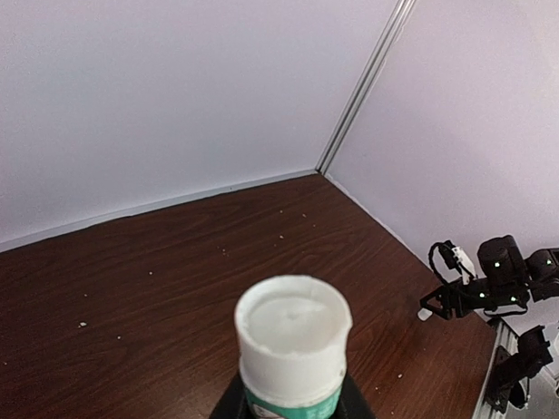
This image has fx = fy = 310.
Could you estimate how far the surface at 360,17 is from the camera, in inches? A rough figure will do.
25 in
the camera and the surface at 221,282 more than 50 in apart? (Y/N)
N
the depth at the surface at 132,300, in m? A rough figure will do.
0.40 m
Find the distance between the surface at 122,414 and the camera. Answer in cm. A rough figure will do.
27 cm
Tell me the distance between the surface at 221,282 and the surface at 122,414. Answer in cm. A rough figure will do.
26 cm
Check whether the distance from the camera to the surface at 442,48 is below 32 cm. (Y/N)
N
